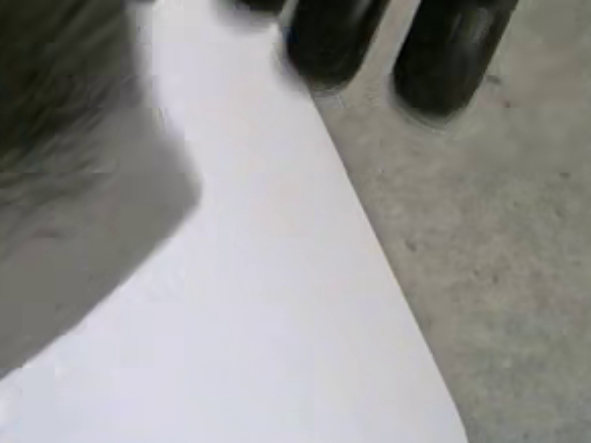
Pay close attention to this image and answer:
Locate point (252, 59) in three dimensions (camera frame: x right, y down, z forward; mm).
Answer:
(-25, -93, 456)

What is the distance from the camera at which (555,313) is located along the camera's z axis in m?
0.544

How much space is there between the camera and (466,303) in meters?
0.556

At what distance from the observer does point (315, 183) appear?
1.559ft

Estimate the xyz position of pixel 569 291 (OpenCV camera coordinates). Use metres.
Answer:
(0.169, 0.042, 0.536)

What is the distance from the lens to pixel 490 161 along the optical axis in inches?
20.44

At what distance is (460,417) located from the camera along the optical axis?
0.586 metres

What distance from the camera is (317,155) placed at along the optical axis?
0.500 m

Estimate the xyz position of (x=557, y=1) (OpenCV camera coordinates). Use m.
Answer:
(0.151, -0.128, 0.478)

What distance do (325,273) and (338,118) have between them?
13.6 centimetres

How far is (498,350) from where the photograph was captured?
0.562 metres

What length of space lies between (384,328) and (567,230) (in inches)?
5.15

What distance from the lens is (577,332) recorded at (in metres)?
0.544

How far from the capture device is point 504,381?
0.569 meters
